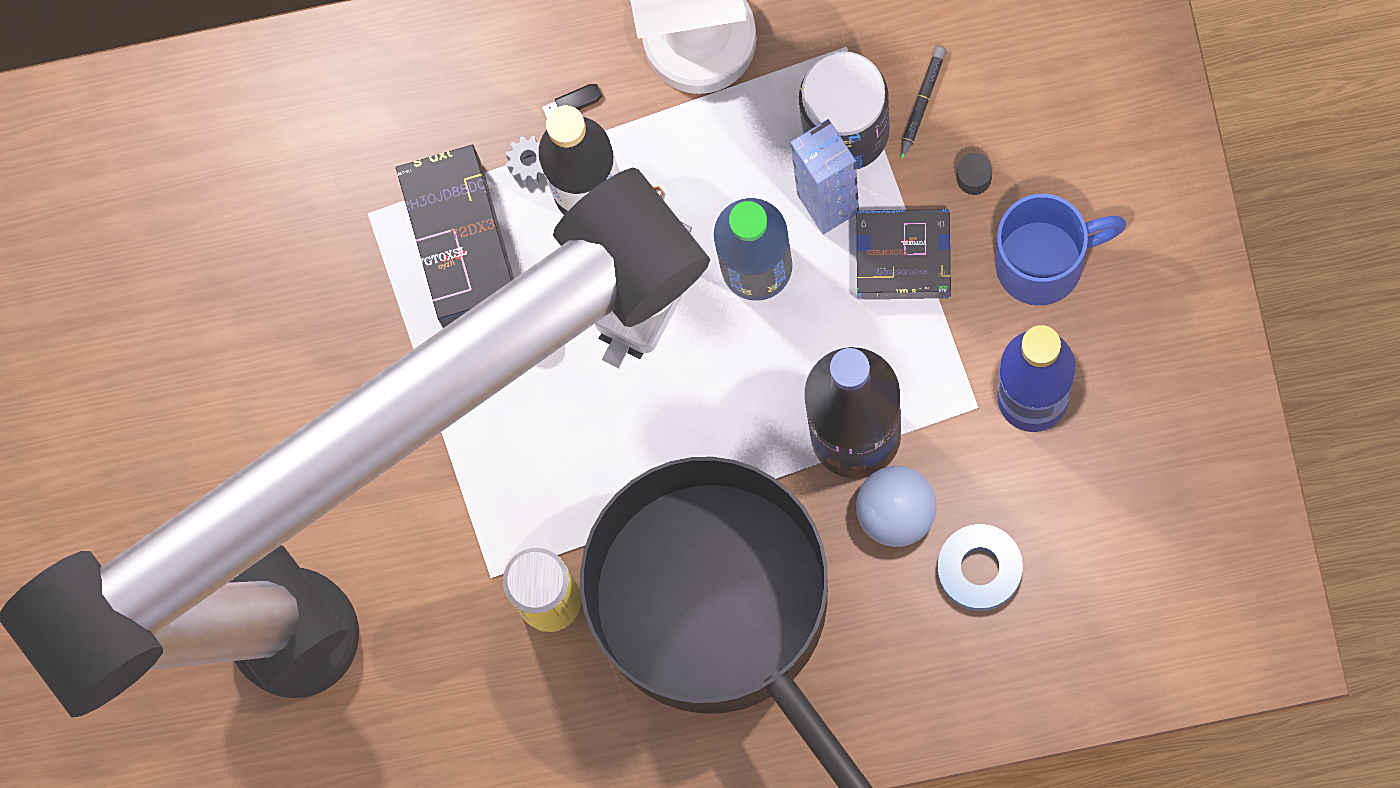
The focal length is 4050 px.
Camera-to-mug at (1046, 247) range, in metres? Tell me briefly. The camera is 3.41 metres from the mug at (1046, 247).
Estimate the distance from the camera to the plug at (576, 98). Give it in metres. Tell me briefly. Around 3.44 metres.
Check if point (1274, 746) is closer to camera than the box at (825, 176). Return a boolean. false
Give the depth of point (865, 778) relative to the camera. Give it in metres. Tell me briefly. Estimated at 3.21 metres.
